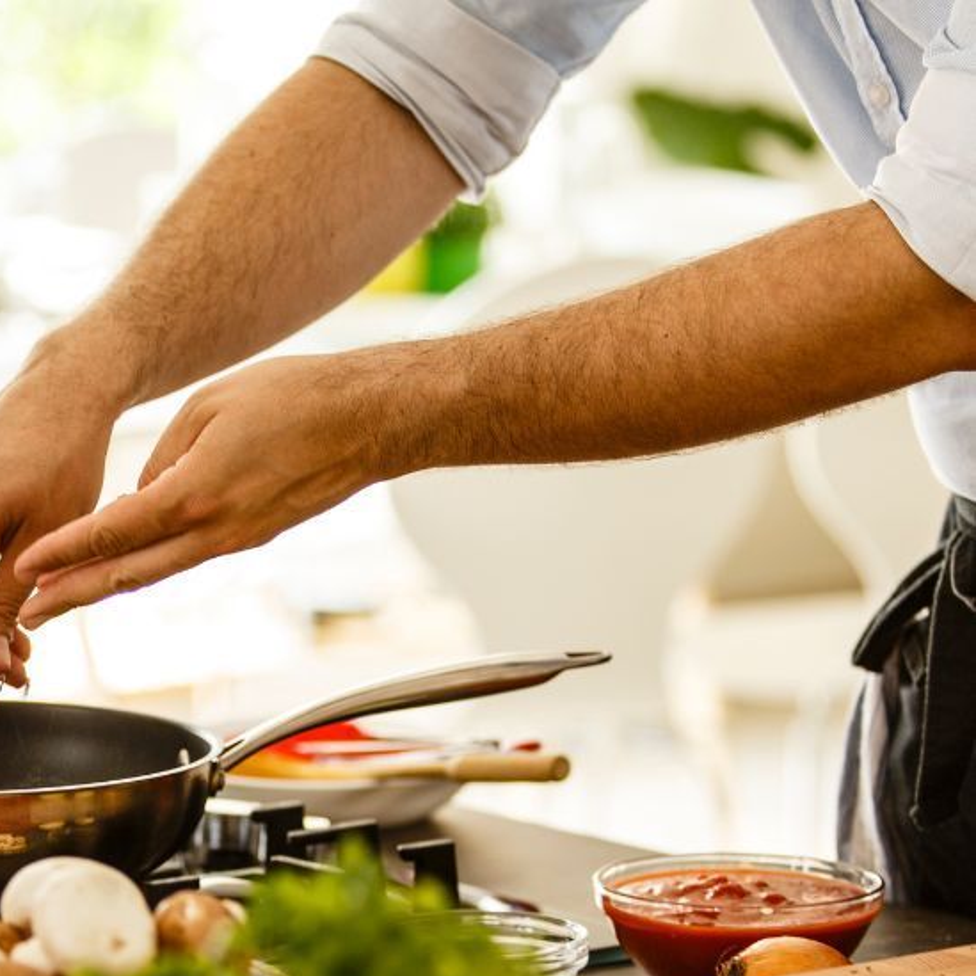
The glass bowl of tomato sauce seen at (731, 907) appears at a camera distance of 211 cm.
